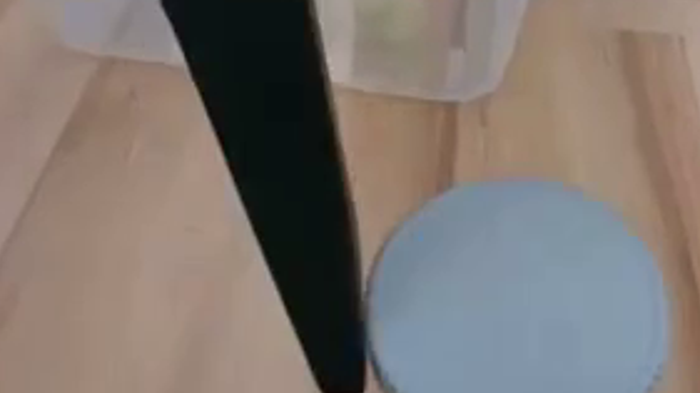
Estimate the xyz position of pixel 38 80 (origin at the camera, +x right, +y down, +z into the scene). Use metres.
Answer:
(-0.114, -0.041, 0.315)

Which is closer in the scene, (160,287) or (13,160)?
(160,287)

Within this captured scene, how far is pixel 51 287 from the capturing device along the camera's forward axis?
0.812 feet

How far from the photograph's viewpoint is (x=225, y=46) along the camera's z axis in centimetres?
6.7

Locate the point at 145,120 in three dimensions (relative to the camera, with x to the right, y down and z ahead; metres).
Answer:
(-0.072, -0.026, 0.300)

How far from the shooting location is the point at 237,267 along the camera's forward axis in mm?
253

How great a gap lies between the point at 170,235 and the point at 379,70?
0.099 m

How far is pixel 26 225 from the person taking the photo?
0.871 ft

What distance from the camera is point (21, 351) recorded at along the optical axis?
23.1cm

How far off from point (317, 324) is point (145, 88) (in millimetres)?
259

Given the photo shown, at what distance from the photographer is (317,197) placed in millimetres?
67

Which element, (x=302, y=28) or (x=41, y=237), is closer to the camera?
(x=302, y=28)

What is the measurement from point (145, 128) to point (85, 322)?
0.084 m

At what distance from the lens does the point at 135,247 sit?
25.9cm

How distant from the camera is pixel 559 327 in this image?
67 millimetres

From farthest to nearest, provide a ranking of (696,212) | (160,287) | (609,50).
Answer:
1. (609,50)
2. (696,212)
3. (160,287)

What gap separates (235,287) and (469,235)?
0.183 metres

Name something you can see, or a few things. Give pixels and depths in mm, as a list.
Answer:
- bottle (519,354): 65 mm
